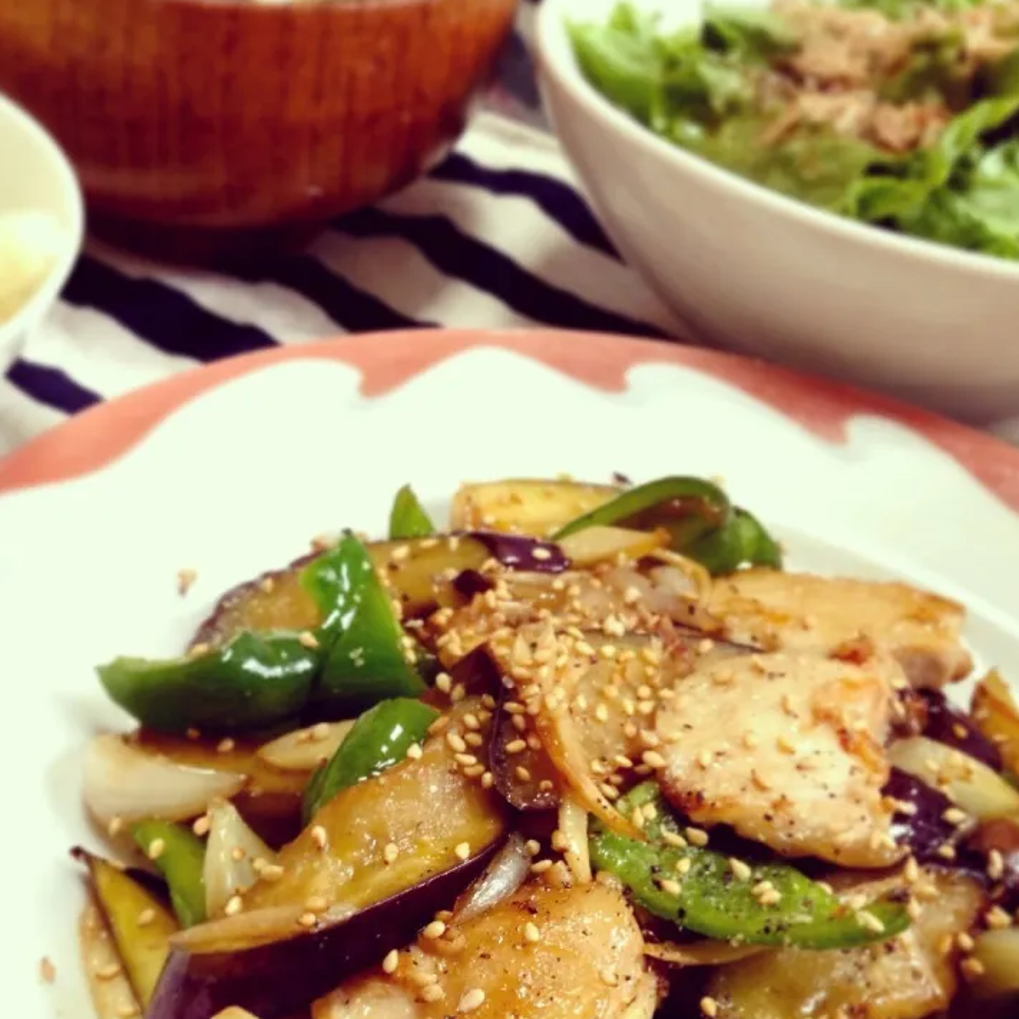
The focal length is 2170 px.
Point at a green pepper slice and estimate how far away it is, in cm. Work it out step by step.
Location: (730, 893)
Edges: (592, 842), (884, 939)
Apparent size = √((884 - 592)² + (939 - 842)²) = 308 px
Actual size ≈ 4.7 cm
Distance = focal length · actual size / apparent size = 2170 · 4.7 / 308 = 33.1 cm
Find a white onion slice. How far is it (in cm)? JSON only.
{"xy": [118, 1015], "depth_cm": 32.9}
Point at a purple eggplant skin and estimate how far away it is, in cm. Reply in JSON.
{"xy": [297, 960], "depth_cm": 31.7}
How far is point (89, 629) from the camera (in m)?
0.376
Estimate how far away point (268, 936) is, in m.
0.316
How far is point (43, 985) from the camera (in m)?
0.330
